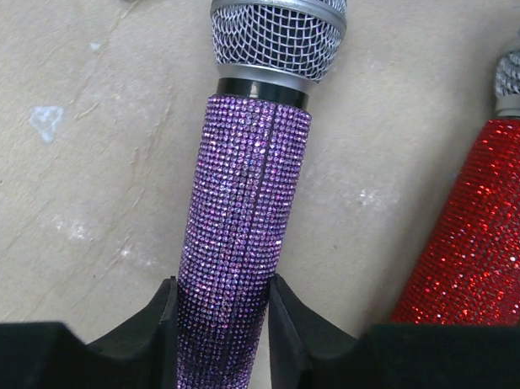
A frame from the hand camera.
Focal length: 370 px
**Is the glittery red microphone at pixel [515, 201] less than 30 cm from the gripper's fingertips? Return JSON.**
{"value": true}

**Relative to where the hand is now, is the glittery purple microphone at pixel [279, 22] left or right? Return JSON.**
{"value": "right"}

**How far away from the viewer does the glittery purple microphone at pixel [279, 22] sit (centimetres)? Return JSON.**
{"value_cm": 11.2}

